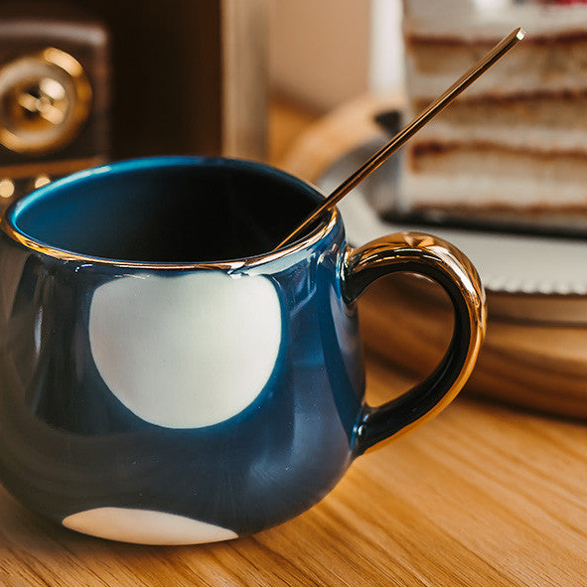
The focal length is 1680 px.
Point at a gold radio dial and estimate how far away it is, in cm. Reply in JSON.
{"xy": [38, 101], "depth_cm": 57.1}
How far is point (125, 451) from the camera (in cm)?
40.4
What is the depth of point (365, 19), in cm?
77.9
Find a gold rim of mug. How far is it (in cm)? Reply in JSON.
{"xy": [173, 264], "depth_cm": 39.3}
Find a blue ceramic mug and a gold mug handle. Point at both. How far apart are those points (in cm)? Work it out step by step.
Blue ceramic mug: pixel (190, 348), depth ≈ 39.6 cm
Gold mug handle: pixel (462, 333), depth ≈ 41.9 cm
Offset across the image ≈ 6.8 cm
Depth offset = 41.9 − 39.6 = 2.3 cm
Distance = √(offset across the image² + depth offset²) = √(6.8² + 2.3²) = 7.2 cm
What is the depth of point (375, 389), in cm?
51.0
